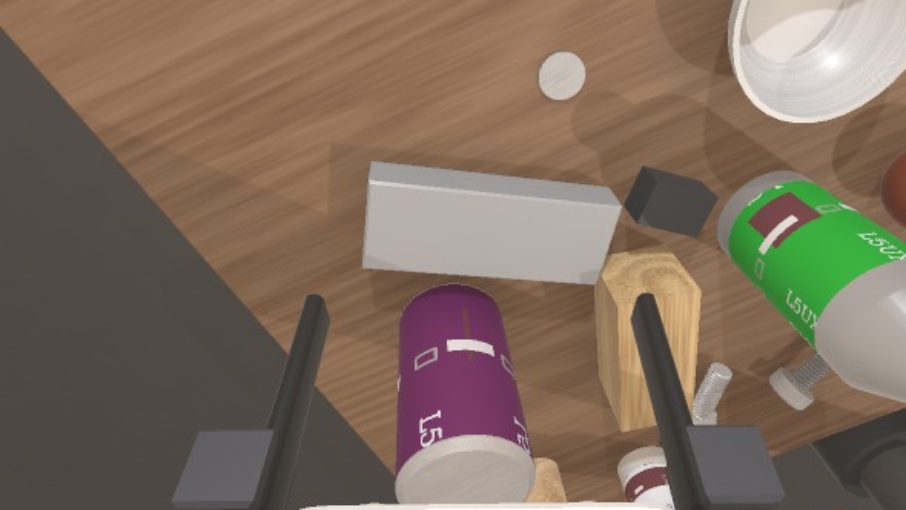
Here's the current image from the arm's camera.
What's nearer the fingertips, the block at (618, 335) or the block at (486, 225)? Tell me briefly.
Answer:
The nearer one: the block at (486, 225).
Is the coin at (561, 76) less than 7 cm from where the fingers end?
Answer:
nope
Looking at this frame, how far are the fingertips from the block at (670, 202) (cm)? Tell me briefly.
Answer:
Around 19.3 cm to the block at (670, 202).
